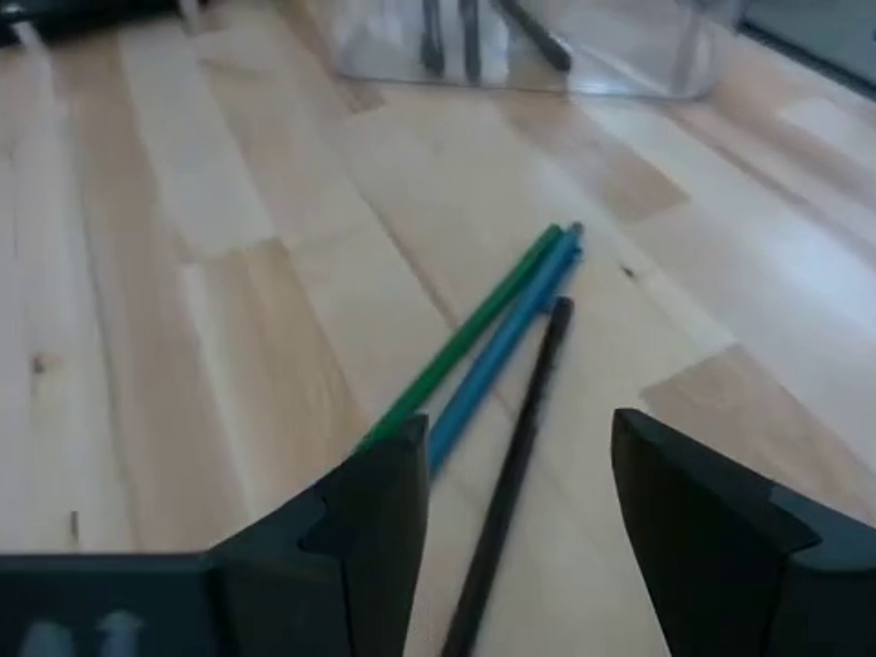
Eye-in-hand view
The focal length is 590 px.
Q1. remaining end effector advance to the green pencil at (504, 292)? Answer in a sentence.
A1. In the pointing direction, the distance still to close between the jaws and the green pencil at (504, 292) is 130 millimeters.

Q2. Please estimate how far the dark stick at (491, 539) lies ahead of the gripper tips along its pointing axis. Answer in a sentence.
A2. Moving straight along its axis, the tool tip reaches the level of the dark stick at (491, 539) after 45 millimeters.

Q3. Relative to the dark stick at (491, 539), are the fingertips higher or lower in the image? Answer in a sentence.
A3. The fingertips are higher in the image.

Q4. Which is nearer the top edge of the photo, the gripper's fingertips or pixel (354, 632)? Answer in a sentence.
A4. The gripper's fingertips are closer to the top edge than pixel (354, 632).

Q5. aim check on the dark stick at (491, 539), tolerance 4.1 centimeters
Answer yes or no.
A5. No.

